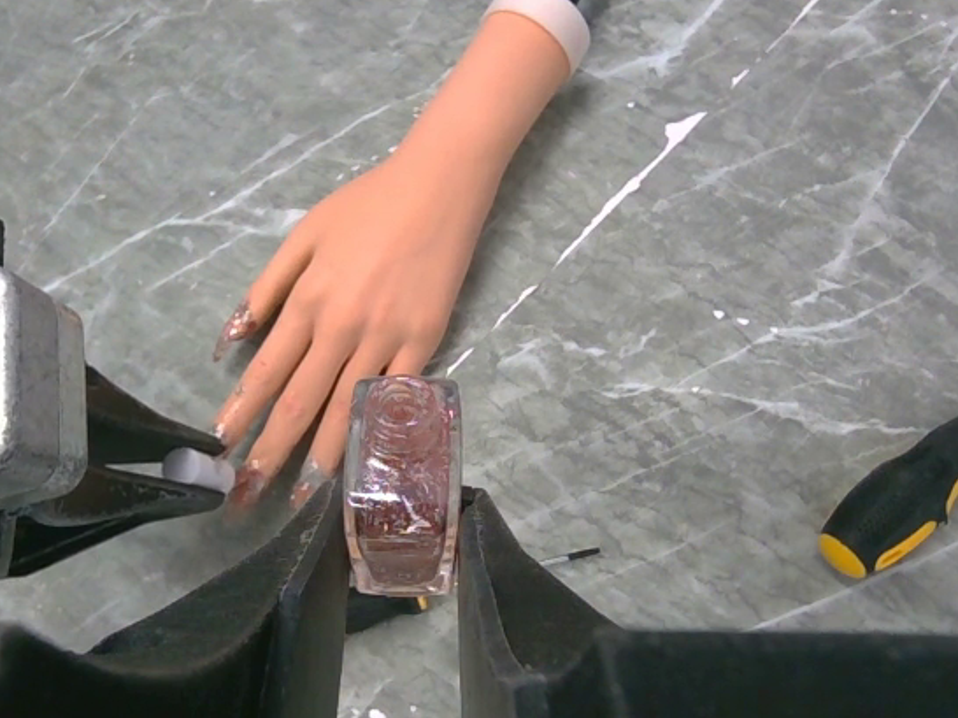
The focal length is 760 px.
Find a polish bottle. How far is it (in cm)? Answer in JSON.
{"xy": [402, 480], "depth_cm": 13.1}
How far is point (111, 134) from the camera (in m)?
0.405
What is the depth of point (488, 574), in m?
0.098
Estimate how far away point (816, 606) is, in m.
0.303
